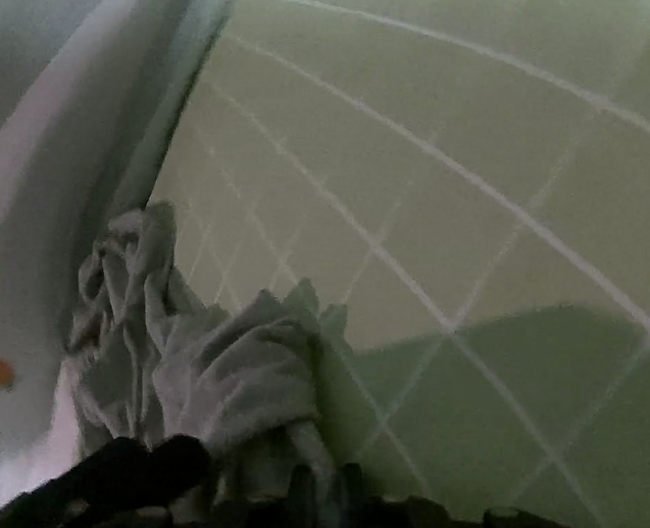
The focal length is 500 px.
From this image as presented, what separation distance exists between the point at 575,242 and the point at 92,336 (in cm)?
45.2

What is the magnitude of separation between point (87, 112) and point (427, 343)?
0.356m

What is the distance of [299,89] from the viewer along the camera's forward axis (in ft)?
0.809

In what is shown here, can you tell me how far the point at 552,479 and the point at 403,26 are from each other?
0.558 feet

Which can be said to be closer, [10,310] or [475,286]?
[475,286]

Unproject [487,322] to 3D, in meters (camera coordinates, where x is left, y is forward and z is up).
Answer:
(-0.044, 0.131, -0.015)

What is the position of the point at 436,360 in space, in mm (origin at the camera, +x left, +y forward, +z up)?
(-32, 143, -27)

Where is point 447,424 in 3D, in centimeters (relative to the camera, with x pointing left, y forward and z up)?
(-3.5, 13.5, -4.4)

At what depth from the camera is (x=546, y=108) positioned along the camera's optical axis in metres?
0.128

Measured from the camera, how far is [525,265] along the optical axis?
125 millimetres

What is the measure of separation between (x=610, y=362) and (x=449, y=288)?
0.179 feet

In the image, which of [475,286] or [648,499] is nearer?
[648,499]

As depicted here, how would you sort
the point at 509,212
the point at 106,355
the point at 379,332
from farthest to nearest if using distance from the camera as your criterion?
the point at 106,355 > the point at 379,332 > the point at 509,212

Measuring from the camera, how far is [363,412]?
16.3 centimetres

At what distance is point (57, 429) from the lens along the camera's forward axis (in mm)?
541

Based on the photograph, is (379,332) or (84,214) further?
(84,214)

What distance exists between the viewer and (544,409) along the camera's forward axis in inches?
4.38

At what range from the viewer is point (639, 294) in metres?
0.097

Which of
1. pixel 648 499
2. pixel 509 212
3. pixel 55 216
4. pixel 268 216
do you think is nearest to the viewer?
pixel 648 499

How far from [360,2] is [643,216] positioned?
0.172 meters

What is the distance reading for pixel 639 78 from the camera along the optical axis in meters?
0.105

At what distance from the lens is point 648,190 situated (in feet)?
0.328

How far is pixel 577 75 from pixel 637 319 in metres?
0.068
